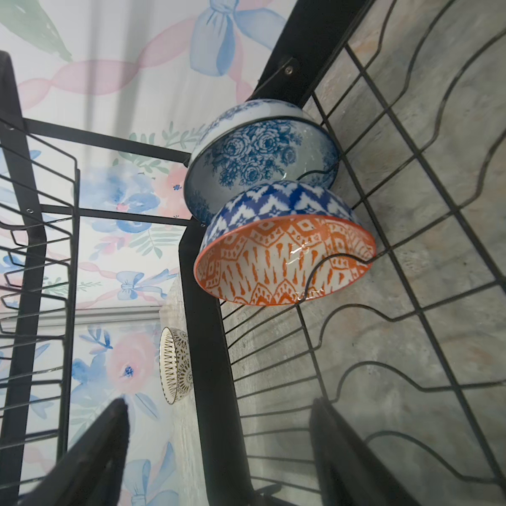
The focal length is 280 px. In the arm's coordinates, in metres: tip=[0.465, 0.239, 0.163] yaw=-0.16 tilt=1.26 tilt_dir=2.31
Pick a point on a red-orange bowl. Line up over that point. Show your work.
Red-orange bowl: at (282, 258)
Going straight down, the gripper lands at: (464, 372)
Gap right in the image ≈ -0.105 m
Gap up in the image ≈ 0.070 m
Image right, in the arm's axes = (cos(yaw), sin(yaw)) = (cos(-0.16), sin(-0.16)) = (0.987, -0.159)
Image up, in the arm's axes = (-sin(yaw), cos(yaw)) = (0.159, 0.987)
Move = gap right × image right + gap up × image up = -0.105 × (0.987, -0.159) + 0.070 × (0.159, 0.987) = (-0.093, 0.086) m
Target = tip + move = (0.465, 0.239) + (-0.093, 0.086) = (0.372, 0.325) m
Distance to move = √((-0.093)² + 0.086²) = 0.127 m
Lined up already (within 0.02 m)? 0.127 ≥ 0.02, so no
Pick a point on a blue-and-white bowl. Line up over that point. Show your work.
Blue-and-white bowl: at (260, 157)
Going straight down, the gripper lands at: (464, 372)
Gap right in the image ≈ -0.113 m
Gap up in the image ≈ 0.158 m
Image right, in the arm's axes = (cos(yaw), sin(yaw)) = (cos(-0.16), sin(-0.16)) = (0.987, -0.159)
Image up, in the arm's axes = (-sin(yaw), cos(yaw)) = (0.159, 0.987)
Move = gap right × image right + gap up × image up = -0.113 × (0.987, -0.159) + 0.158 × (0.159, 0.987) = (-0.086, 0.174) m
Target = tip + move = (0.465, 0.239) + (-0.086, 0.174) = (0.379, 0.413) m
Distance to move = √((-0.086)² + 0.174²) = 0.194 m
Lined up already (within 0.02 m)? 0.194 ≥ 0.02, so no
